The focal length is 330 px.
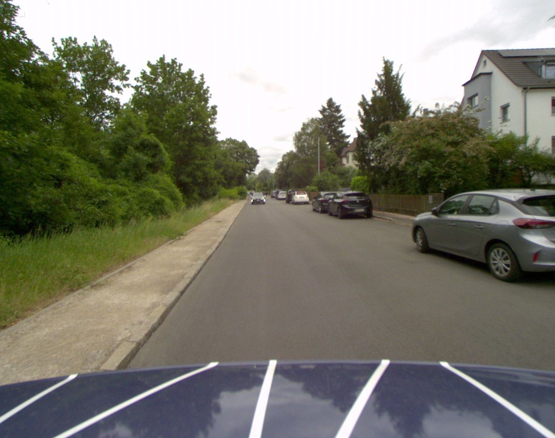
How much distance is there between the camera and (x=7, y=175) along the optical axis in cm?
691

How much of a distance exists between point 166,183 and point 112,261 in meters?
12.7

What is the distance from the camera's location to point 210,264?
7.94 metres

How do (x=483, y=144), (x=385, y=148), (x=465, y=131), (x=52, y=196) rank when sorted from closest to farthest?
(x=52, y=196), (x=483, y=144), (x=465, y=131), (x=385, y=148)

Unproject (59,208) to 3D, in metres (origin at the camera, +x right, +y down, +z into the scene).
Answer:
(-6.20, -0.31, 9.38)

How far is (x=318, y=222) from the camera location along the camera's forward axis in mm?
15982

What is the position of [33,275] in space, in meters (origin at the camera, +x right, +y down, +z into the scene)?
(-3.86, 0.88, 5.30)

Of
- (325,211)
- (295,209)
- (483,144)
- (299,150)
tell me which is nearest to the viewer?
(483,144)

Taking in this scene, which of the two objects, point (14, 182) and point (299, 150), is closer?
point (14, 182)

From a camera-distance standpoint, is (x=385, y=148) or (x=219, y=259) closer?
(x=219, y=259)

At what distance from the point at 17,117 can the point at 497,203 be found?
1030cm

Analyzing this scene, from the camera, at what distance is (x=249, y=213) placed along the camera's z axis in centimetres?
2496

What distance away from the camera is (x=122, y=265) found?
23.8ft

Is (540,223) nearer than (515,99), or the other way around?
(540,223)

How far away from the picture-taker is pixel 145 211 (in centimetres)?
1680

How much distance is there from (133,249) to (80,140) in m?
13.6

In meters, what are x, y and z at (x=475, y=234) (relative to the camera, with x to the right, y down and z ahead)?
(3.40, 0.25, 5.81)

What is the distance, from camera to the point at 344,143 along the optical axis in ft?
248

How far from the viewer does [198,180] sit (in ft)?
112

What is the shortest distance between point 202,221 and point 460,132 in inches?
491

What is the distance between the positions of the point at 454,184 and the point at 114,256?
521 inches

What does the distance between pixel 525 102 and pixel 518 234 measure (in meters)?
24.1

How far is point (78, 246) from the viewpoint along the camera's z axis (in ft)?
23.2
